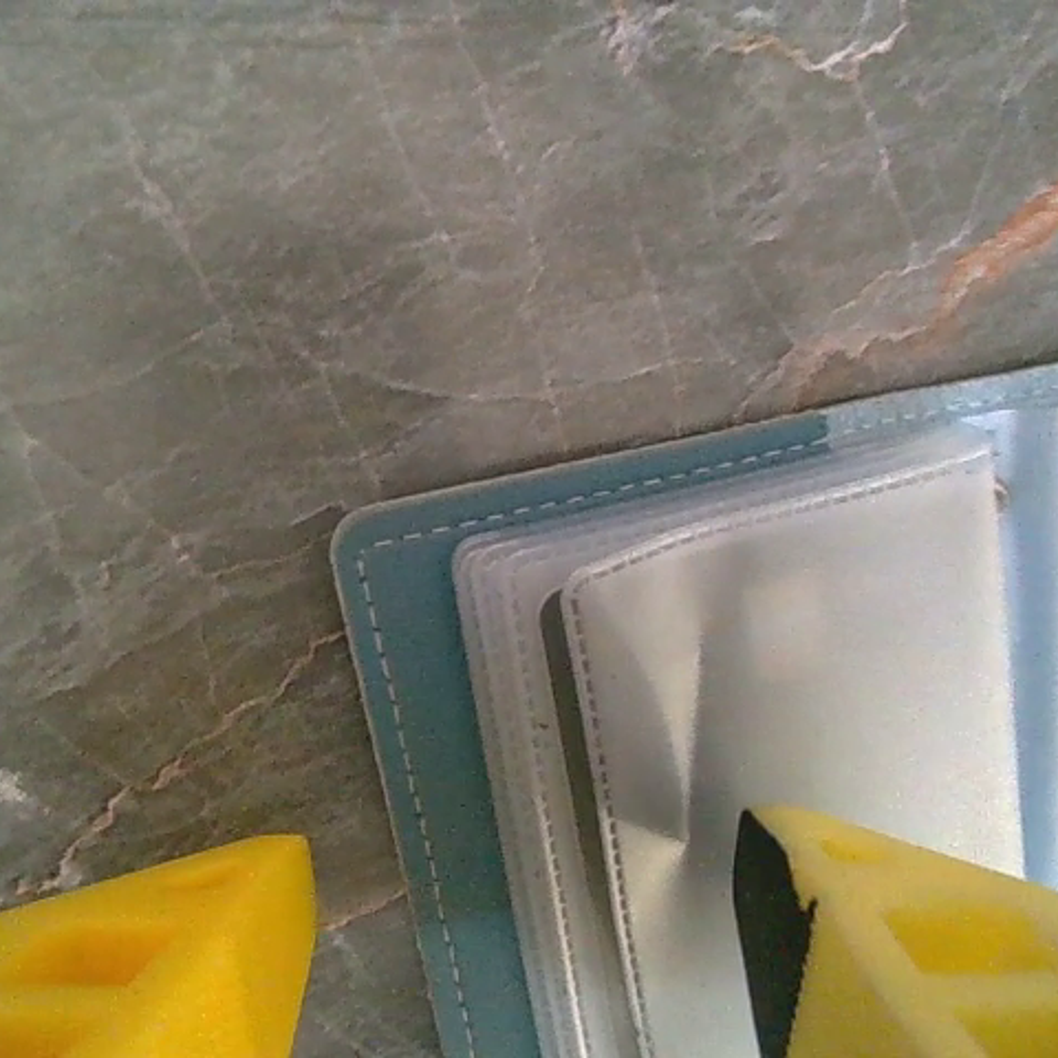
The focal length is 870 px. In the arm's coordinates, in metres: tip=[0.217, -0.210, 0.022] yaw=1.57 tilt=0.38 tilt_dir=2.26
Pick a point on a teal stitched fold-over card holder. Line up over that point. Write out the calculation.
Teal stitched fold-over card holder: pixel (395, 728)
Going straight down, the gripper lands at: (506, 820)
Gap right in the image ≈ -0.011 m
Gap up in the image ≈ 0.010 m
Image right, in the arm's axes = (cos(yaw), sin(yaw)) = (cos(1.57), sin(1.57)) = (0.001, 1.000)
Image up, in the arm's axes = (-sin(yaw), cos(yaw)) = (-1.000, 0.001)
Move = gap right · image right + gap up · image up = -0.011 · (0.001, 1.000) + 0.010 · (-1.000, 0.001) = (-0.010, -0.011) m
Goal = tip + move = (0.217, -0.210) + (-0.010, -0.011) = (0.207, -0.221) m
Length of the move = √((-0.010)² + (-0.011)²) = 0.015 m
Lined up already (within 0.02 m)? 0.015 < 0.02, so yes
